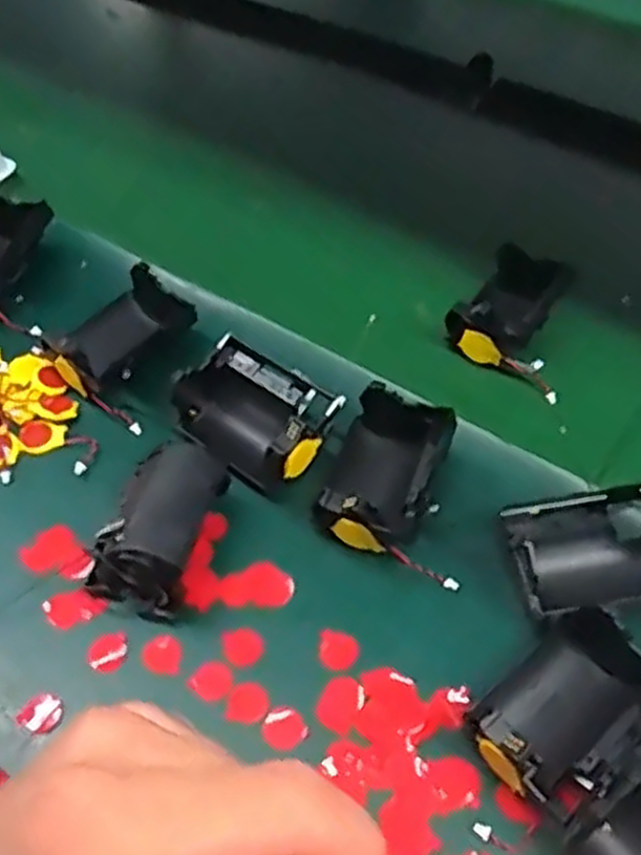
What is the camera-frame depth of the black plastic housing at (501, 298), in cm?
46.9
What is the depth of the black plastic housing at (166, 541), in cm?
37.1
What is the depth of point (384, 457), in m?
0.37
